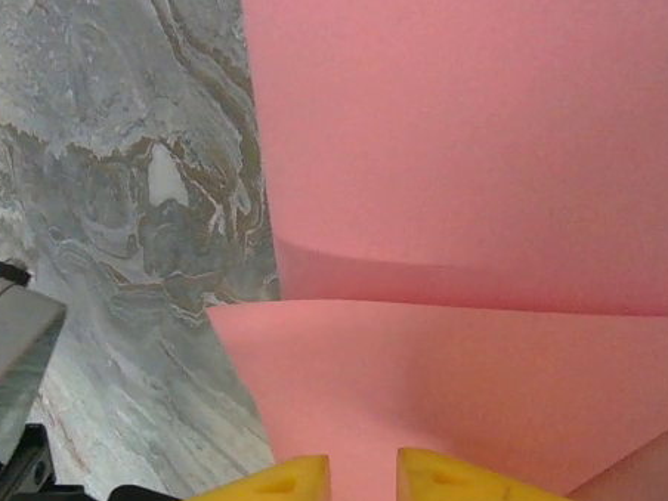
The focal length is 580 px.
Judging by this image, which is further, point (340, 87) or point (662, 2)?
point (340, 87)

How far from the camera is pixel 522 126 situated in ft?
0.281

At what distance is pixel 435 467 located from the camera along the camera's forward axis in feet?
0.268

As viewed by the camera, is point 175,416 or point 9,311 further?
point 175,416

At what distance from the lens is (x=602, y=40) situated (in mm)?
76

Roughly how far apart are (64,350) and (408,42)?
218mm

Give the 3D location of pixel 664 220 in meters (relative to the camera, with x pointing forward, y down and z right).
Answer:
(0.074, -0.004, 0.043)

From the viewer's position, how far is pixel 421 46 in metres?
0.096

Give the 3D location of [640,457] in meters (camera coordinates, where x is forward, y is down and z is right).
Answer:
(0.081, 0.030, 0.045)

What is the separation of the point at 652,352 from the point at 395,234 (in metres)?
0.048

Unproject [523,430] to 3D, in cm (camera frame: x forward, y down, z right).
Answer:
(9.4, 3.0, 3.2)

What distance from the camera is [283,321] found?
0.438 feet

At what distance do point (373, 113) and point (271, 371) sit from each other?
6.8cm

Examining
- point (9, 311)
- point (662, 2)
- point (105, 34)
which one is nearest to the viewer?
point (662, 2)

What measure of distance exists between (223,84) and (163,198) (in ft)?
0.148

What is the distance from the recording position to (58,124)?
21.4 centimetres

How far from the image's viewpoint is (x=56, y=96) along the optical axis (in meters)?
0.211

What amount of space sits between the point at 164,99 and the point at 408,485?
0.122m

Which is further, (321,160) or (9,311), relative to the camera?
(321,160)

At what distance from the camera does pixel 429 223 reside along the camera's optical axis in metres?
0.101

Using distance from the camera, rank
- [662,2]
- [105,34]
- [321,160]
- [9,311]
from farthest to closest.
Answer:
[105,34], [321,160], [9,311], [662,2]

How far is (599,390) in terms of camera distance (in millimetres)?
84
